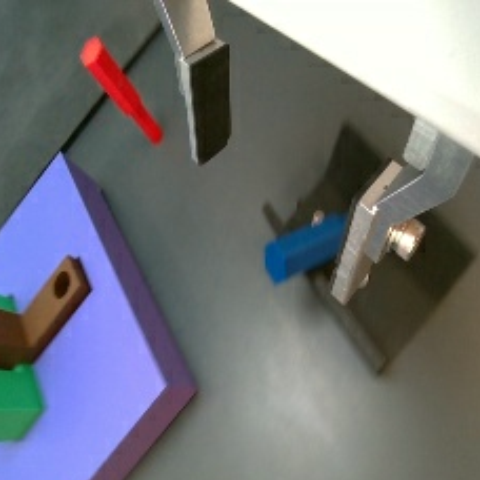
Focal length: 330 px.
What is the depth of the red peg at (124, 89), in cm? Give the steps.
Physical size ≈ 2.0 cm
Edge pixels: (114, 98), (132, 84)
Apparent size = sqrt((132 - 114)^2 + (98 - 84)^2) = 23 px
Depth = focal length * physical size / apparent size = 330 * 2.0 / 23 = 28.7 cm
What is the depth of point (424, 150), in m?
0.096
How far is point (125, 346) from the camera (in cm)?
26.1
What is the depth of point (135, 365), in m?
0.254
